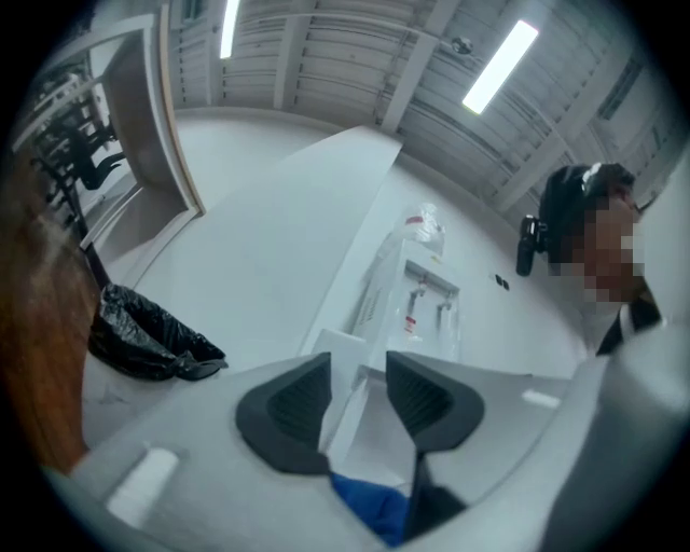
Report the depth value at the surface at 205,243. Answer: 398mm or so.
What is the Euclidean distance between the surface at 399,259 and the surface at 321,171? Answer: I get 578mm.
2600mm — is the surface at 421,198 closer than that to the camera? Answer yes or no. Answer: Yes
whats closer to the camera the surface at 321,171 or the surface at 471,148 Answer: The surface at 321,171 is the nearer one.
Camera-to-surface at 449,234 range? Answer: It's about 1197mm away.
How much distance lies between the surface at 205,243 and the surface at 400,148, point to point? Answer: Just about 1685mm.
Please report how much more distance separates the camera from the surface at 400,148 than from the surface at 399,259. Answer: Estimated 776mm.
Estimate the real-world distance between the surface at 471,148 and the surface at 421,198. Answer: Roughly 1283mm.
